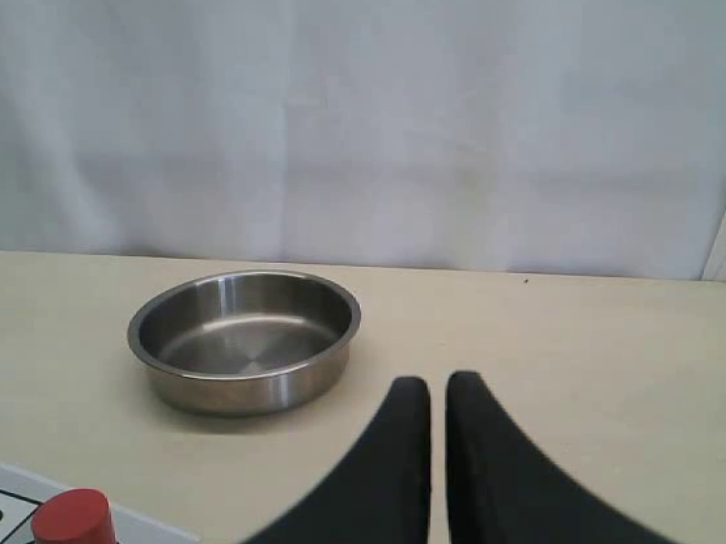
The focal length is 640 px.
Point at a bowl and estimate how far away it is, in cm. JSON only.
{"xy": [243, 339], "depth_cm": 57.0}
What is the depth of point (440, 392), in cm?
50.9
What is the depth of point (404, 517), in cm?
6.9
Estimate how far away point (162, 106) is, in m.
0.669
